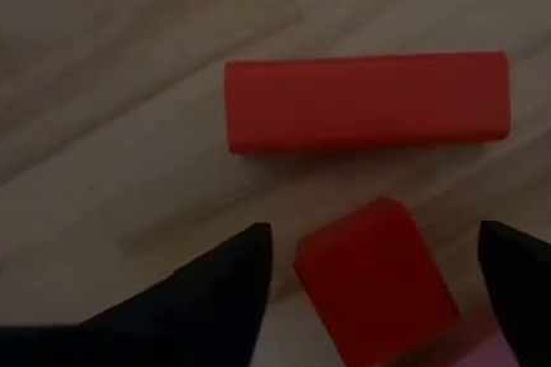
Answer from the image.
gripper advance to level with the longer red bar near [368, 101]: 0.4 in
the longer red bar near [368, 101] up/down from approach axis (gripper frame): Up: 1.4 in
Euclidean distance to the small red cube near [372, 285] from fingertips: 0.6 in
